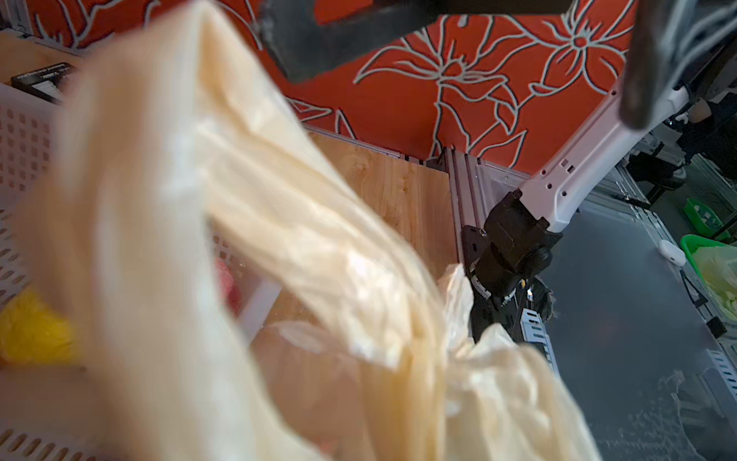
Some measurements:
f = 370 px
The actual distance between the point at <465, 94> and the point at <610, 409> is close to 51.7 cm.
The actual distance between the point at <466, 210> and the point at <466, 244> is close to 8.5 cm.
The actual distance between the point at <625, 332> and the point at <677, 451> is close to 15.6 cm.
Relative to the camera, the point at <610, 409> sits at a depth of 45.2 cm.
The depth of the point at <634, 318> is 56.9 cm.
